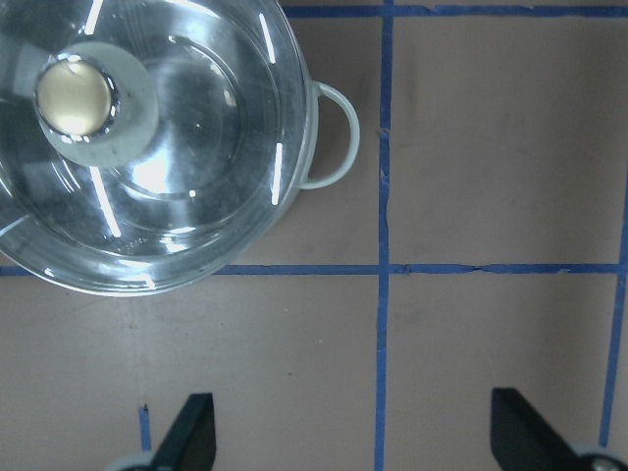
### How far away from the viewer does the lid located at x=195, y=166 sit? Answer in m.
about 0.381 meters

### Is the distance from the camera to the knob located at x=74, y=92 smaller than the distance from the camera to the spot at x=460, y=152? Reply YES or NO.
YES

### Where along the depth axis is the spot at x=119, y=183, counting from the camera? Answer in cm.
about 35.7 centimeters

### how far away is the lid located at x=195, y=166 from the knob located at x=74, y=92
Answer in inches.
about 6.0 inches

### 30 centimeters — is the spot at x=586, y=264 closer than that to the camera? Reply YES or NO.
NO

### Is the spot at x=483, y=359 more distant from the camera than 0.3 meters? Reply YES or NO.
YES

